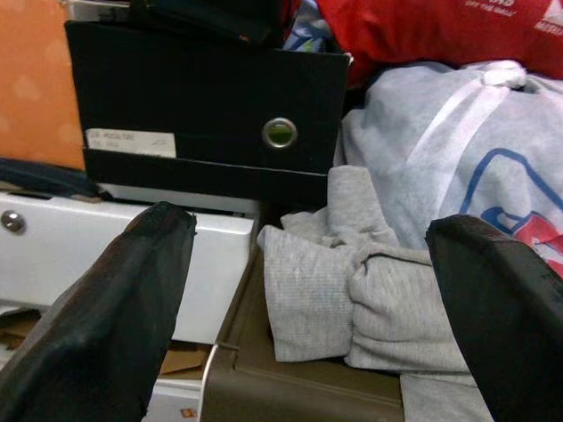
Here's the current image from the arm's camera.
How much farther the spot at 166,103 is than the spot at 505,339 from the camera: 198 millimeters.
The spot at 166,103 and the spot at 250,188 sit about 92 millimeters from each other.
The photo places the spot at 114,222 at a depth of 322 millimeters.
